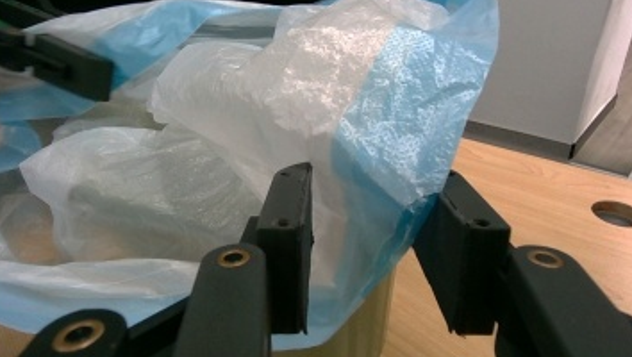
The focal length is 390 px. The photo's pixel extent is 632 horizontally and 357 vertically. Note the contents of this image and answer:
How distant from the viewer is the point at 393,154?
0.295 feet

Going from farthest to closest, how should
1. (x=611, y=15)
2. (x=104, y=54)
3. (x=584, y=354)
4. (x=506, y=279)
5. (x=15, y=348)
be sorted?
(x=611, y=15), (x=15, y=348), (x=104, y=54), (x=506, y=279), (x=584, y=354)

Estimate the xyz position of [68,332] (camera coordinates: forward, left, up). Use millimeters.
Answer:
(54, 34, -21)

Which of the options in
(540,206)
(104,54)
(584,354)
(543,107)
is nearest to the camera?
(584,354)

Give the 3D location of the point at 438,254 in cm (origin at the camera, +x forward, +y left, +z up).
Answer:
(8.3, -2.6, -1.6)

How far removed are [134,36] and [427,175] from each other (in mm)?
166

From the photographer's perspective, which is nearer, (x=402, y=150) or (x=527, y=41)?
(x=402, y=150)

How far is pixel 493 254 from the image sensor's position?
0.235ft

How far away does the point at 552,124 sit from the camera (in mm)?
1682

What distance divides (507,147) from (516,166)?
141.2 cm

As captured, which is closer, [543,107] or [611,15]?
[611,15]

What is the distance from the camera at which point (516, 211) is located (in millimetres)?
435

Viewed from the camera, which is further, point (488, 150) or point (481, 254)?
point (488, 150)

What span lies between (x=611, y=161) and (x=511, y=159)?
1478mm

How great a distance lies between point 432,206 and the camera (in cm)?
8.8

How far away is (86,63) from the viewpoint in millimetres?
193

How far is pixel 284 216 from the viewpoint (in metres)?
0.073

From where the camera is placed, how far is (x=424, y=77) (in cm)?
9.7

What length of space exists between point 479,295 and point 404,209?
0.078 feet

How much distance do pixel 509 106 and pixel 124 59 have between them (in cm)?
187.8

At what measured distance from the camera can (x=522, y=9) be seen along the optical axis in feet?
5.108

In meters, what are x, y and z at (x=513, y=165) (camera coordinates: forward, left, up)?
(0.521, -0.270, 0.018)

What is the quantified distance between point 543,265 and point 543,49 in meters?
1.846
